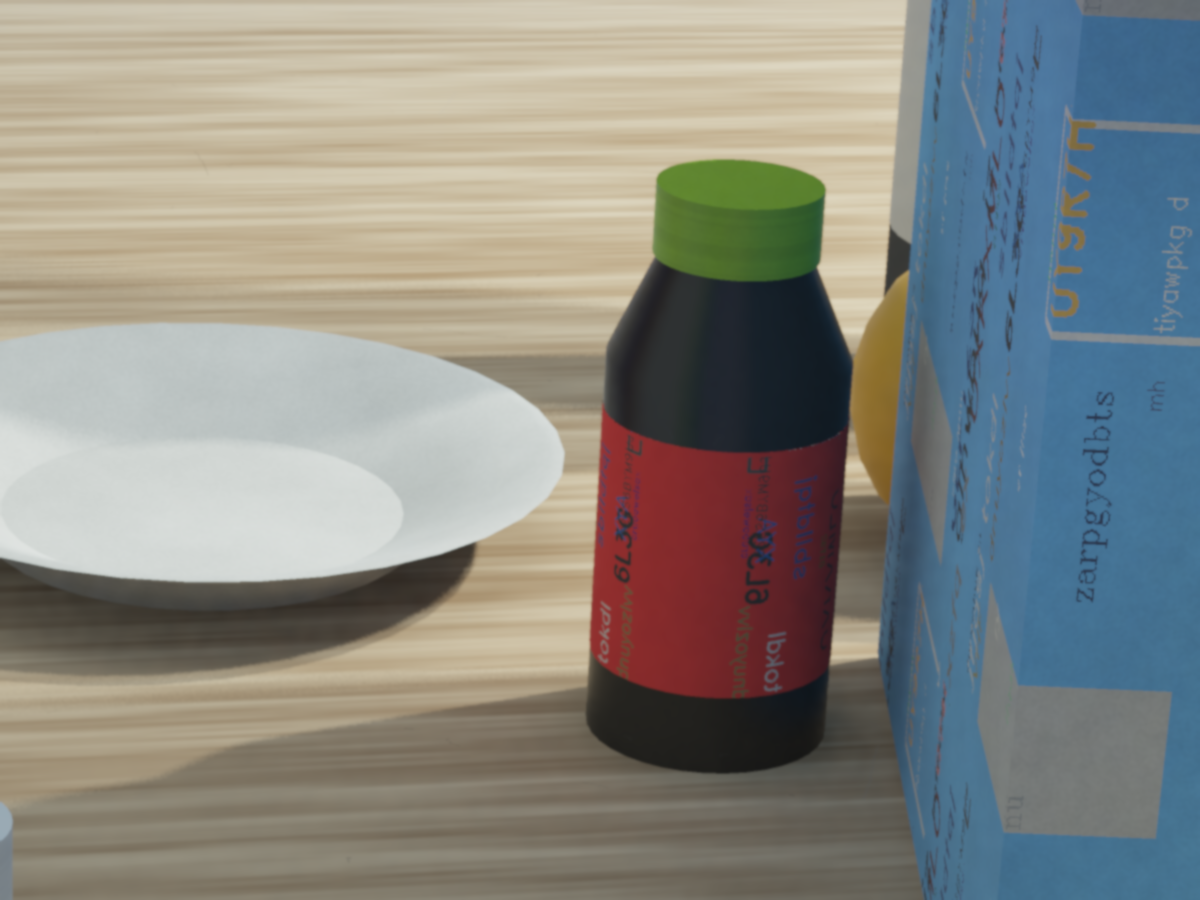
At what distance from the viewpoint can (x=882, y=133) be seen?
1.127 m

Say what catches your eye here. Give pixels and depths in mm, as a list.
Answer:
- bottle (721, 480): 715 mm

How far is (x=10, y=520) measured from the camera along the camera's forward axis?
82.0 cm

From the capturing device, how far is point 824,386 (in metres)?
0.716

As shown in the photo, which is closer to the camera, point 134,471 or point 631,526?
point 631,526

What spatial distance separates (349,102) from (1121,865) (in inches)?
22.60

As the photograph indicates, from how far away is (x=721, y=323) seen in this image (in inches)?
27.96

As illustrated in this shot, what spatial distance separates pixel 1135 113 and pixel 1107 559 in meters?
0.066

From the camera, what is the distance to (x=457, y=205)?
104.5 centimetres

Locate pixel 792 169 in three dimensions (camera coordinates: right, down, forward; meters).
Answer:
(0.034, -0.050, 0.729)

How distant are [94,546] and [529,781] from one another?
0.413ft

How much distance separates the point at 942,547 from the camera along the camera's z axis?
68.7 centimetres

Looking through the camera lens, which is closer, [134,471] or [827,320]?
[827,320]

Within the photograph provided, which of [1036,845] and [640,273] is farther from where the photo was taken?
[640,273]

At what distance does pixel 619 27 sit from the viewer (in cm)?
121.8

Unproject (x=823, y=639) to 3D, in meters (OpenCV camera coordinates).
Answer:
(0.040, 0.034, 0.739)

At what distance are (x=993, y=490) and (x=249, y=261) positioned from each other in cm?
40.2

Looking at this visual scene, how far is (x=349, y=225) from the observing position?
40.35 inches
